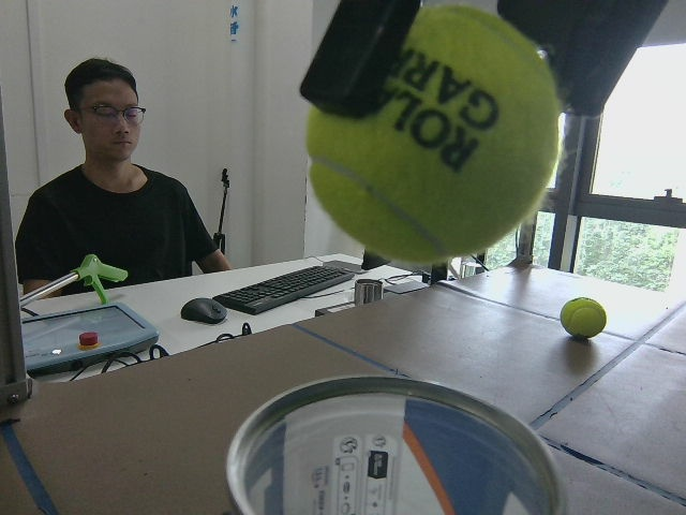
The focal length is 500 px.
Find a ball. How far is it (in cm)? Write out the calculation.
Position in the image: (427, 177)
Opposite edges: (346, 231), (539, 53)
Size in pixels = √((539 - 346)² + (231 - 53)²) = 263 px
Actual size ≈ 5.9 cm
Depth = focal length × actual size / size in pixels = 500 × 5.9 / 263 = 11.2 cm
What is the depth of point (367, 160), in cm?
11.0
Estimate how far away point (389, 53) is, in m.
0.106
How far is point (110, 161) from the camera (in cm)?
137.7
